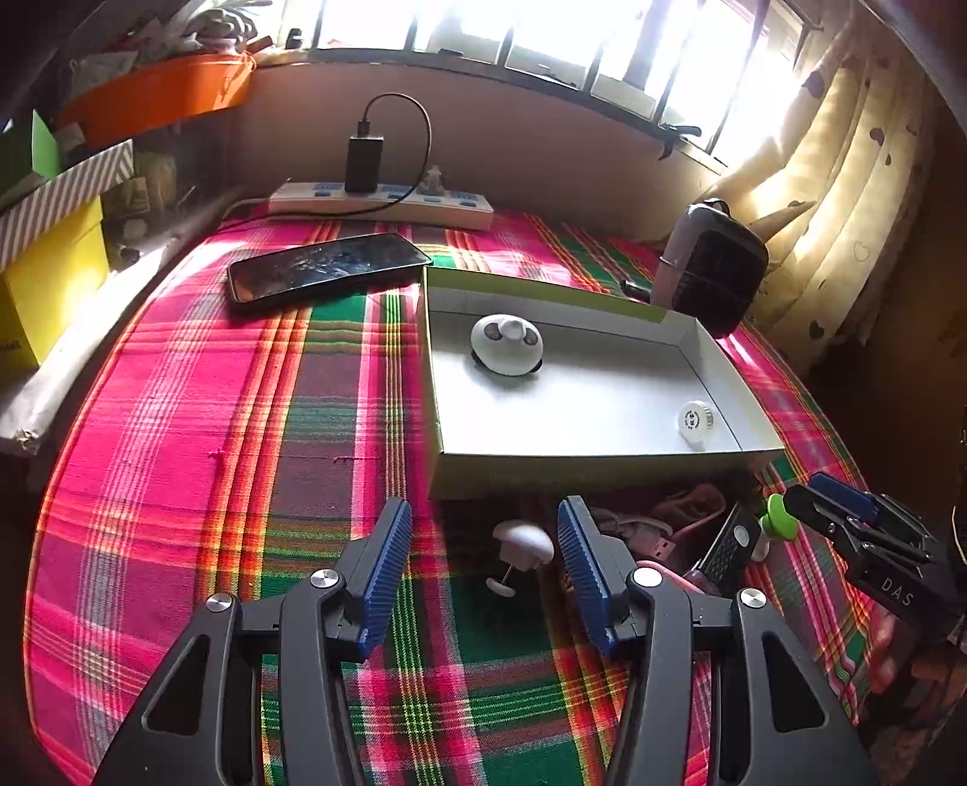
**Question:** After a 90-degree counterclockwise rotation of the image, is the phone near (326,269) positioned above or below the black remote near (729,547)?
Options: above | below
**Answer:** below

**Question:** Scanning the photo from its left edge to its right, does the centre come after or before the black remote near (729,547)?
Options: after | before
**Answer:** before

**Question:** If the phone near (326,269) and the ribbed cap near (694,419) traded places in a tray, with the ribbed cap near (694,419) moving to where the phone near (326,269) is, which way in the image would the ribbed cap near (694,419) move, right or left?
Options: right | left
**Answer:** left

**Question:** Pulled directly away from the camera, would the white round gadget near (506,343) lead the way ahead of the power strip near (384,195)?
Options: yes | no
**Answer:** no

**Question:** If this photo were mirrored horizontally, would the power strip near (384,195) appear to the left or right of the ribbed cap near (694,419)?
Options: left | right
**Answer:** right

